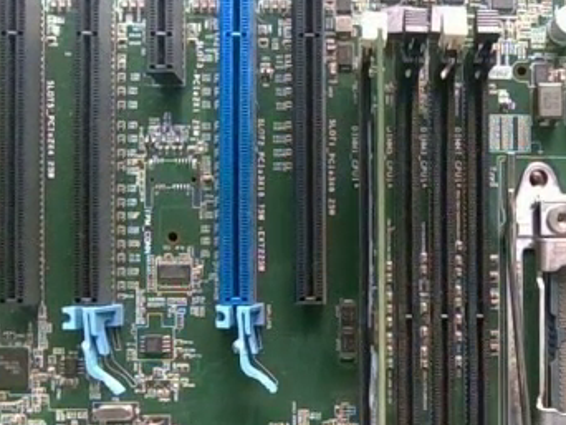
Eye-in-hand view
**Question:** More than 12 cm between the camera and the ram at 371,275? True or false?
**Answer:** true

